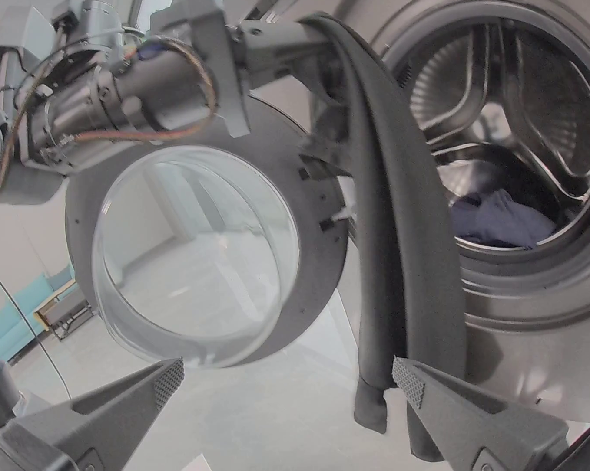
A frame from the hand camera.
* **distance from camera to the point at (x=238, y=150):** 0.269 m
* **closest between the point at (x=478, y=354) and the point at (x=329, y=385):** the point at (x=478, y=354)
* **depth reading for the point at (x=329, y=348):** 0.610 m
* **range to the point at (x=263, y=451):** 0.381 m
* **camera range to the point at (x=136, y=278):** 0.301 m
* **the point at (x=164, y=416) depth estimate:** 0.526 m
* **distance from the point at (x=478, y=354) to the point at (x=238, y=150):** 0.476 m
